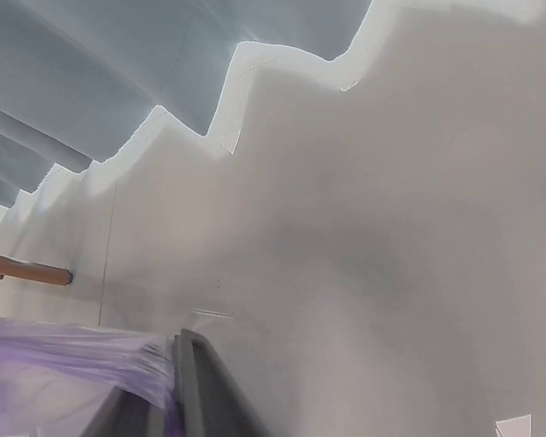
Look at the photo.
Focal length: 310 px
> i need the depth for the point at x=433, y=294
24.3 centimeters or so.
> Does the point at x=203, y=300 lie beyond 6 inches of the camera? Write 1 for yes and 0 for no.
1
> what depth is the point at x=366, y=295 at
It's roughly 26.5 centimeters from the lens.
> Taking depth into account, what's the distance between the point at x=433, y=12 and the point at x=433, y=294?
They're about 29.3 centimeters apart.
